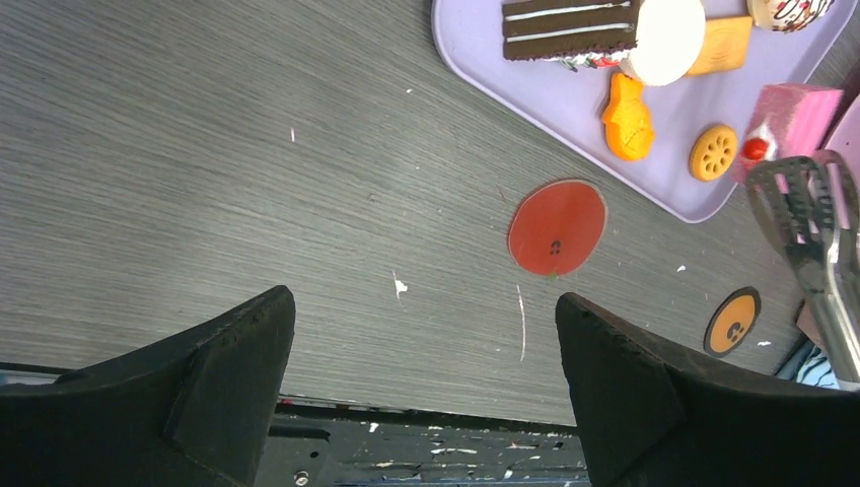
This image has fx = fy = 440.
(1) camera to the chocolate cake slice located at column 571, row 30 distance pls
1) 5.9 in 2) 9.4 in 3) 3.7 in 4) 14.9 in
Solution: 2)
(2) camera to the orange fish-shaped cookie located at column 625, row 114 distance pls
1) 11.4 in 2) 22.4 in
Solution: 1)
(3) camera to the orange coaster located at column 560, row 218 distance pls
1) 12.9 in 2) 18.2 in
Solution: 1)
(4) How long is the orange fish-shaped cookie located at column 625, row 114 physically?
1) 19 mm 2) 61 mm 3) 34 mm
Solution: 2)
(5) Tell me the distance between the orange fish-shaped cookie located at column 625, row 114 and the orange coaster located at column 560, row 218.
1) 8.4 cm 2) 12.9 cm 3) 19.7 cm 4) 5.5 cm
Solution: 1)
